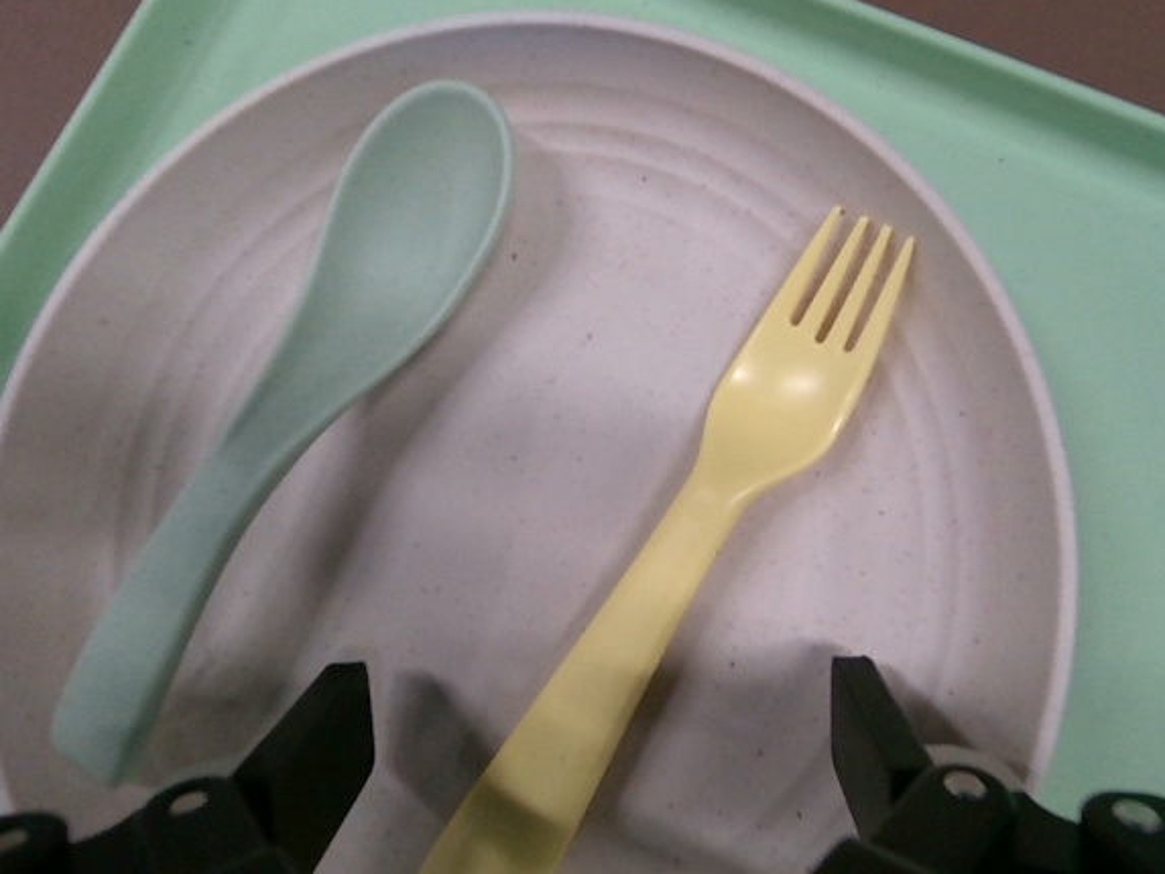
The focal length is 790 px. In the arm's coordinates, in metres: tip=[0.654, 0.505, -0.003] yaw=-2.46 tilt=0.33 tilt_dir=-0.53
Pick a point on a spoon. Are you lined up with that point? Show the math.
Spoon: at (421, 194)
Going straight down, the gripper lands at: (603, 675)
Gap right in the image ≈ -0.034 m
Gap up in the image ≈ 0.099 m
Image right, in the arm's axes = (cos(yaw), sin(yaw)) = (cos(-2.46), sin(-2.46)) = (-0.777, -0.630)
Image up, in the arm's axes = (-sin(yaw), cos(yaw)) = (0.630, -0.777)
Move = gap right × image right + gap up × image up = -0.034 × (-0.777, -0.630) + 0.099 × (0.630, -0.777) = (0.089, -0.056) m
Goal = tip + move = (0.654, 0.505) + (0.089, -0.056) = (0.743, 0.449) m
Length of the move = √(0.089² + (-0.056)²) = 0.105 m
Lined up (within 0.02 m)? 0.105 ≥ 0.02, so no
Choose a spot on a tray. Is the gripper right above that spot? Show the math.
Tray: at (1141, 238)
Going straight down, the gripper lands at: (603, 675)
Gap right in the image ≈ 0.115 m
Gap up in the image ≈ 0.088 m
Image right, in the arm's axes = (cos(yaw), sin(yaw)) = (cos(-2.46), sin(-2.46)) = (-0.777, -0.630)
Image up, in the arm's axes = (-sin(yaw), cos(yaw)) = (0.630, -0.777)
Move = gap right × image right + gap up × image up = 0.115 × (-0.777, -0.630) + 0.088 × (0.630, -0.777) = (-0.034, -0.141) m
Goal = tip + move = (0.654, 0.505) + (-0.034, -0.141) = (0.620, 0.364) m
Length of the move = √((-0.034)² + (-0.141)²) = 0.145 m
Lined up (within 0.02 m)? 0.145 ≥ 0.02, so no
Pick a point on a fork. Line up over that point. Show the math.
Fork: at (793, 385)
Going straight down, the gripper lands at: (603, 675)
Gap right in the image ≈ 0.040 m
Gap up in the image ≈ 0.056 m
Image right, in the arm's axes = (cos(yaw), sin(yaw)) = (cos(-2.46), sin(-2.46)) = (-0.777, -0.630)
Image up, in the arm's axes = (-sin(yaw), cos(yaw)) = (0.630, -0.777)
Move = gap right × image right + gap up × image up = 0.040 × (-0.777, -0.630) + 0.056 × (0.630, -0.777) = (0.004, -0.069) m
Goal = tip + move = (0.654, 0.505) + (0.004, -0.069) = (0.658, 0.436) m
Length of the move = √(0.004² + (-0.069)²) = 0.069 m
Lined up already (within 0.02 m)? 0.069 ≥ 0.02, so no
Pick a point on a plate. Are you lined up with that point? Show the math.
Plate: at (458, 523)
Going straight down, the gripper lands at: (603, 675)
Gap right in the image ≈ -0.030 m
Gap up in the image ≈ 0.032 m
Image right, in the arm's axes = (cos(yaw), sin(yaw)) = (cos(-2.46), sin(-2.46)) = (-0.777, -0.630)
Image up, in the arm's axes = (-sin(yaw), cos(yaw)) = (0.630, -0.777)
Move = gap right × image right + gap up × image up = -0.030 × (-0.777, -0.630) + 0.032 × (0.630, -0.777) = (0.043, -0.006) m
Goal = tip + move = (0.654, 0.505) + (0.043, -0.006) = (0.697, 0.499) m
Length of the move = √(0.043² + (-0.006)²) = 0.043 m
Lined up (within 0.02 m)? 0.043 ≥ 0.02, so no
